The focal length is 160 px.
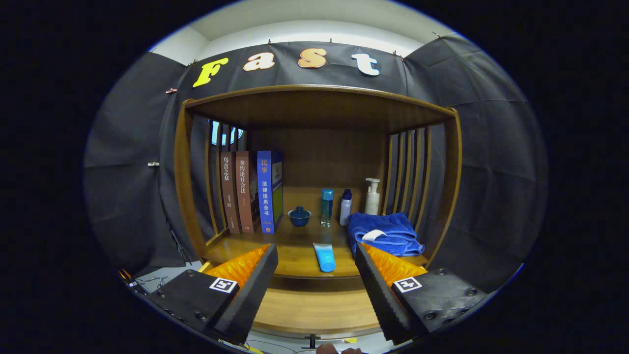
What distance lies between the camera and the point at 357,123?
1.430ft

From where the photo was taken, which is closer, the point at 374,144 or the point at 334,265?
the point at 334,265

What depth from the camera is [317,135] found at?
566 millimetres

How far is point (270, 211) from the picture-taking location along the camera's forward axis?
0.44 m

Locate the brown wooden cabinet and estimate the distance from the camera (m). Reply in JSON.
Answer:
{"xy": [315, 255], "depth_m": 0.346}

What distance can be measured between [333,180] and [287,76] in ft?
2.94

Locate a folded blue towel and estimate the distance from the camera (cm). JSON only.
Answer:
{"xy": [386, 233], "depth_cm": 33.6}

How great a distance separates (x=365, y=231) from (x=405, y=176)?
23.3cm

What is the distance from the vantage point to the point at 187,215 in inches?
9.59

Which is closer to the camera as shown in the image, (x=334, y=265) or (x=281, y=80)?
(x=334, y=265)

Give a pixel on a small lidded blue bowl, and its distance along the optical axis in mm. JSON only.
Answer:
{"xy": [299, 216], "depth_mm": 483}

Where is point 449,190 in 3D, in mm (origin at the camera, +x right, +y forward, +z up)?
(261, 240, -16)

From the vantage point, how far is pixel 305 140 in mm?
568

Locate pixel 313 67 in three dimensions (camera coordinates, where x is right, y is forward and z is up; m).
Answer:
(-0.036, 0.845, 0.940)

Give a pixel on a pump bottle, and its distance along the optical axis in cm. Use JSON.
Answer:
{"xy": [372, 197], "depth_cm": 50.5}

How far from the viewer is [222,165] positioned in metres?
0.38

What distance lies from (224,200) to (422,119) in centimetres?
56.1

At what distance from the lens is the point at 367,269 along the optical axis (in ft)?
0.33

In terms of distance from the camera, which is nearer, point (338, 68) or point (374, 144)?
point (374, 144)

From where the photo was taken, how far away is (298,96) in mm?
236

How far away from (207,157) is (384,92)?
41.0 centimetres
